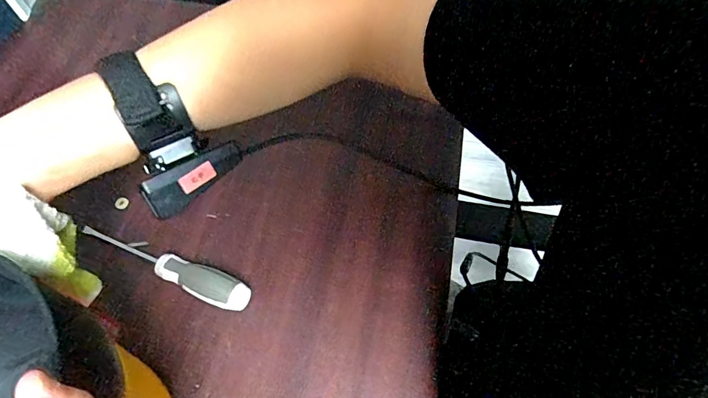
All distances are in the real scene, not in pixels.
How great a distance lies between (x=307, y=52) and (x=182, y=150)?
0.109m

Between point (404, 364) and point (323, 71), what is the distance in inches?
9.63

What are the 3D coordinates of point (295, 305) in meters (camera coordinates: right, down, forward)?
(-0.052, 0.095, 0.389)

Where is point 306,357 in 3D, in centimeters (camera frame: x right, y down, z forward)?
(-3.9, 13.2, 36.6)

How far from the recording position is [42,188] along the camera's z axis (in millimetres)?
254

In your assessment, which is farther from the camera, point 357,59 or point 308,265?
point 308,265

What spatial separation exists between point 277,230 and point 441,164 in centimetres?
16.9

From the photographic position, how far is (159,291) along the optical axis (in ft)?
1.311

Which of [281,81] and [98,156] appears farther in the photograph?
[281,81]

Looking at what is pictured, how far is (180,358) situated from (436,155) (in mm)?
273

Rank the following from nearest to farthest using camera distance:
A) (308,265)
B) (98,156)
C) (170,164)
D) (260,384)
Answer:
1. (98,156)
2. (170,164)
3. (260,384)
4. (308,265)

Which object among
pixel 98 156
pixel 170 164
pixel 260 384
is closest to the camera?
pixel 98 156

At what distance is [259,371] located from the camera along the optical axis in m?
0.361

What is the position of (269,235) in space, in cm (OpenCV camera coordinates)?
(-8.1, 3.5, 41.9)

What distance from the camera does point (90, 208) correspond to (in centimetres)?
42.6

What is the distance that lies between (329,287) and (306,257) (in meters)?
0.036

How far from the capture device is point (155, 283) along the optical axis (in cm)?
40.3

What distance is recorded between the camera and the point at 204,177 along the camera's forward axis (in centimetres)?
30.3

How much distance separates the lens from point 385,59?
0.300 meters

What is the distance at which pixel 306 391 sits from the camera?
1.156 feet

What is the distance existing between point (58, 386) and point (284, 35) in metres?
0.236

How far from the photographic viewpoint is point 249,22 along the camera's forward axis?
29.4cm

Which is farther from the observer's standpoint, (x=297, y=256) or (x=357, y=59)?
(x=297, y=256)
